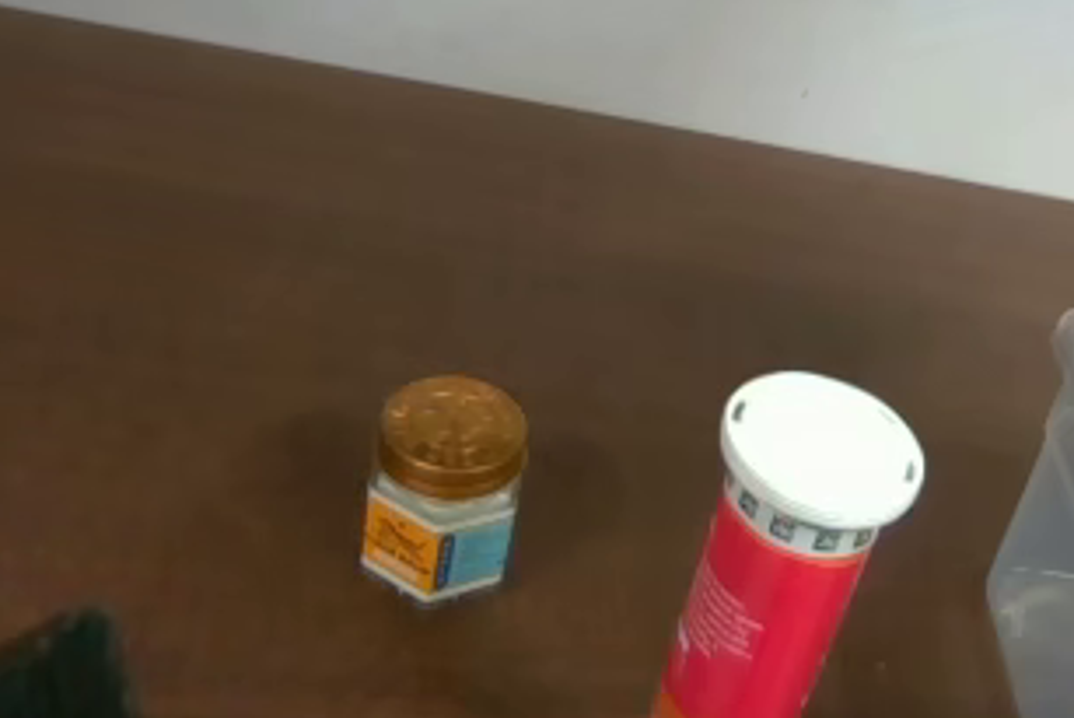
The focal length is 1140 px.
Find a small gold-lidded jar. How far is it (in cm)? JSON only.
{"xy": [453, 422], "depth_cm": 30.3}
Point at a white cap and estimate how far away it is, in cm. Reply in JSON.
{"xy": [816, 446], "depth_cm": 18.3}
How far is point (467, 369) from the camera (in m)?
0.411
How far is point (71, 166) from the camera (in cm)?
46.7
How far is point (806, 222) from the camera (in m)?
0.574
